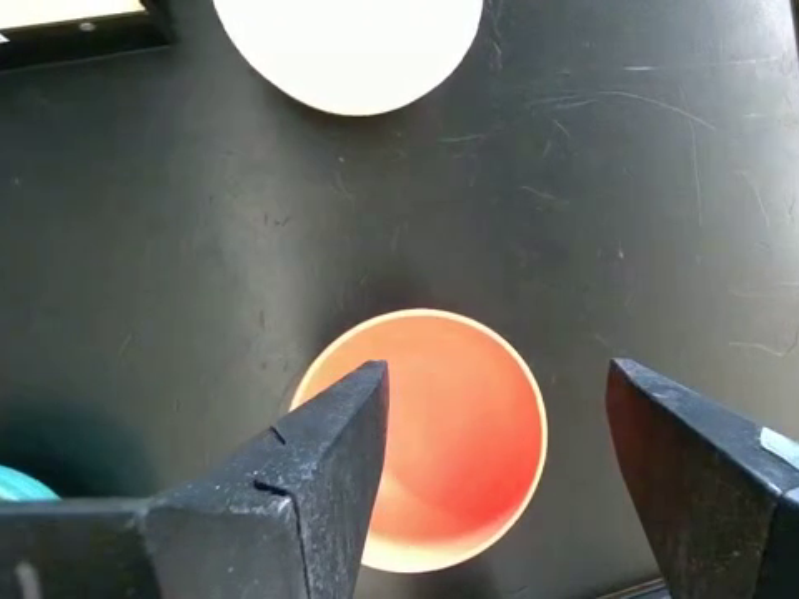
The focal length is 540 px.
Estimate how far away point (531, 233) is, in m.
0.39
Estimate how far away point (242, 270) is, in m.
0.36
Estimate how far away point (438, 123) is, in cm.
37.9
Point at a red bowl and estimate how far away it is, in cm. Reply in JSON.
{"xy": [421, 441], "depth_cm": 36.3}
